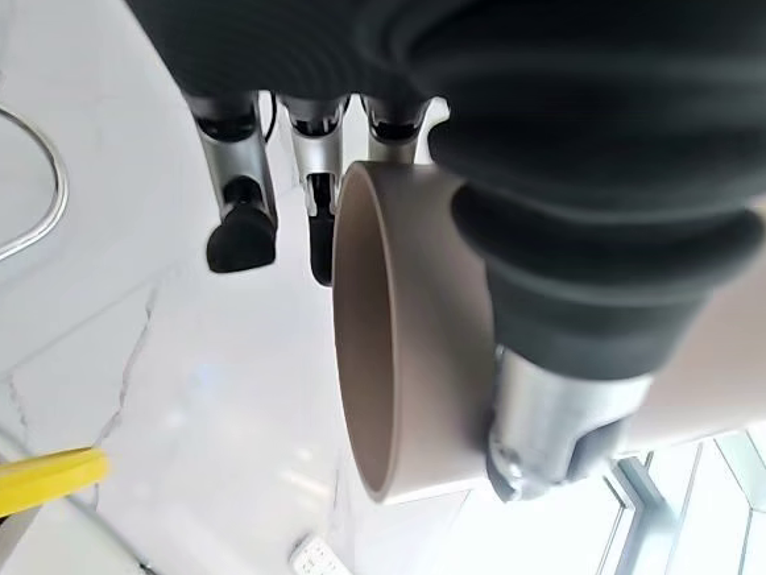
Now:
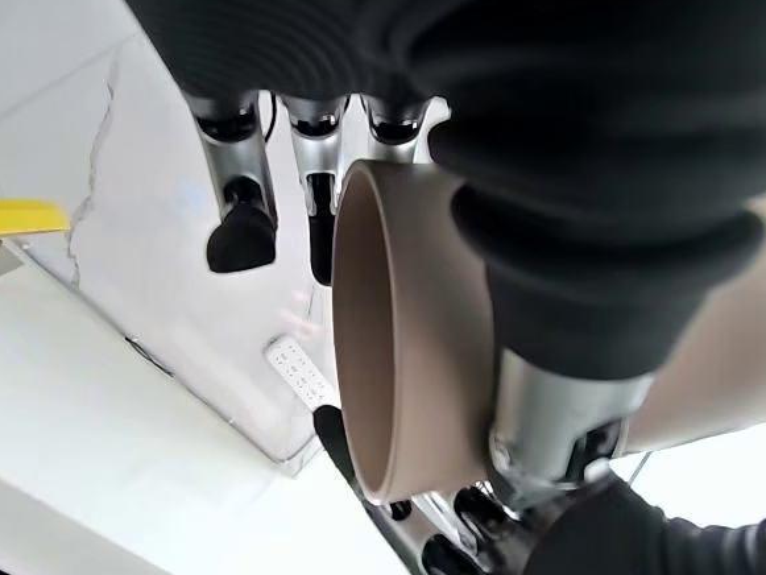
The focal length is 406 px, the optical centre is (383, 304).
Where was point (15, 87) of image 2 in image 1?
[60, 320]
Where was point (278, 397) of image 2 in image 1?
out of view
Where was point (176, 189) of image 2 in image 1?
[202, 391]
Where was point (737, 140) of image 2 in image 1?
on the gripper
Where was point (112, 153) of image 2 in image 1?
[145, 367]
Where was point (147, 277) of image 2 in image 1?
[167, 489]
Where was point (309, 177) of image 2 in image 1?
on the gripper
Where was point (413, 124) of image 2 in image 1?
on the gripper
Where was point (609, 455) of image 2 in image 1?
on the gripper
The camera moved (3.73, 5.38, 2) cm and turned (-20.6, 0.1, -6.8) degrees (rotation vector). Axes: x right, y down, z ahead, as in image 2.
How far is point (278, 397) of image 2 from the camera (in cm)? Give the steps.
Match in image 1: out of view, so can't triangulate
Estimated depth: about 90.7 cm
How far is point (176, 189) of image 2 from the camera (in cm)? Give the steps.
Match in image 1: (202, 391)
Lens distortion: small
With the camera's turn undone = (202, 391) rotated by (20.6, -0.1, 6.8) degrees = (201, 221)
Parallax in y = 221 - 189 = 32 px
Pixels from centre = 221 - 304 = -83 px
Depth = (focal length * move down - pixels from centre * move ahead) / parallax = (406 * 5.38 - (-83) * 2) / 32 = (2184.28 - (-166)) / 32 = 2350.28 / 32 = 73.4 cm
